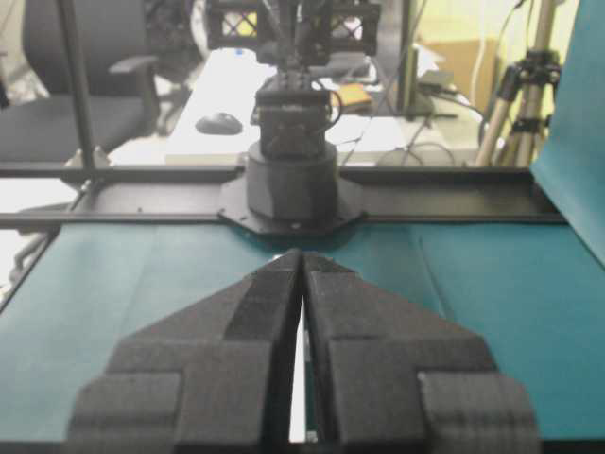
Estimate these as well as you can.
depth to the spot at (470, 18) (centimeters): 246.1
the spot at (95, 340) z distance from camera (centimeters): 51.7
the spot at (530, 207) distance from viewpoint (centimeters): 72.1
